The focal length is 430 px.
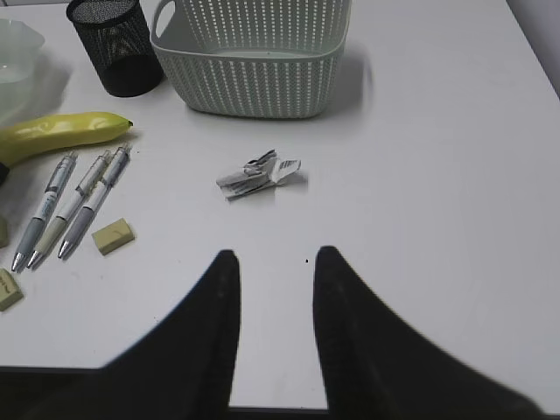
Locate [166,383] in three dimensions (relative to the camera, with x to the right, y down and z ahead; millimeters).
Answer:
(-16, 27, 62)

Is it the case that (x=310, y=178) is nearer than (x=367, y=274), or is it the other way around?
(x=367, y=274)

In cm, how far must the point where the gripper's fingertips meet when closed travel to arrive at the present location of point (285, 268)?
24.8

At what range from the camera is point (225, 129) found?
0.47 m

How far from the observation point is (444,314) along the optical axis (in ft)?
1.09

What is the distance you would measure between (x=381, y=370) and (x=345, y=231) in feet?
1.05

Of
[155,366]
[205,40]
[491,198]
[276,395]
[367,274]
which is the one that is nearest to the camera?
[155,366]

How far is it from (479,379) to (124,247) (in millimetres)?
368

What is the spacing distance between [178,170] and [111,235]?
95 mm

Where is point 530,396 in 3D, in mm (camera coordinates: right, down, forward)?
(169, 138, 294)

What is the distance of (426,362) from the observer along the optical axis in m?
0.07

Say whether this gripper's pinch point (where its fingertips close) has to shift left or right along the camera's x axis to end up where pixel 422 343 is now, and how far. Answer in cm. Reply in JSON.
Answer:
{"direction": "right", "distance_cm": 2.6}

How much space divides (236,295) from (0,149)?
0.45m

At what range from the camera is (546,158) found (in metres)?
0.42

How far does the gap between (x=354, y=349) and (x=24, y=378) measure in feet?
1.14

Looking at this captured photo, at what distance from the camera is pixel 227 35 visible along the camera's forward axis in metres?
0.54

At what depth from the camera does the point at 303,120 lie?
476 millimetres

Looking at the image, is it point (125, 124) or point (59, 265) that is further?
point (125, 124)

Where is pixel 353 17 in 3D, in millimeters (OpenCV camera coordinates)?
(97, -240, 588)

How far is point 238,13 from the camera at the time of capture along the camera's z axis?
515 mm

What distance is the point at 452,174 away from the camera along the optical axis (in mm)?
414

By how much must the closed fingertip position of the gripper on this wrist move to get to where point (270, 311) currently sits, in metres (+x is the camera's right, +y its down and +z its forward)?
(-0.008, 0.069, 0.222)

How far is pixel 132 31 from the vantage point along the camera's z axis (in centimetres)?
46.6

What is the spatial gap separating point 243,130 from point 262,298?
0.652 ft

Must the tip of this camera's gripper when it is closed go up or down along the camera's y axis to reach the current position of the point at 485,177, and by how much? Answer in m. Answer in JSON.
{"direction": "up", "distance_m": 0.041}

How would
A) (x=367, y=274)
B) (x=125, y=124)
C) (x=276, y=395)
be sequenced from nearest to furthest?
(x=276, y=395), (x=367, y=274), (x=125, y=124)
